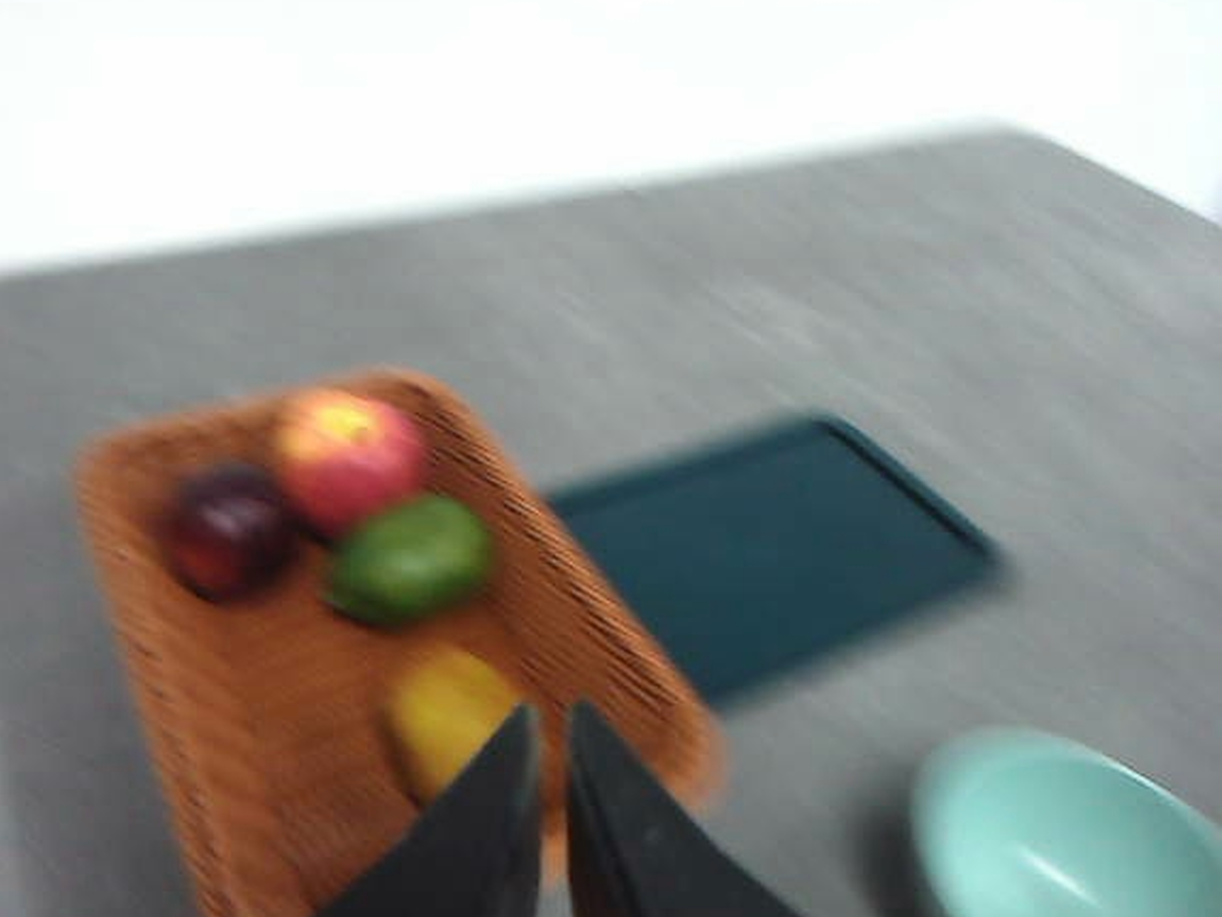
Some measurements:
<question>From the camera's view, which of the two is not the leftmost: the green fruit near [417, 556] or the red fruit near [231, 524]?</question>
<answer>the green fruit</answer>
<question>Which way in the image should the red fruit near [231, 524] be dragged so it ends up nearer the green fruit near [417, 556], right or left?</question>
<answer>right</answer>
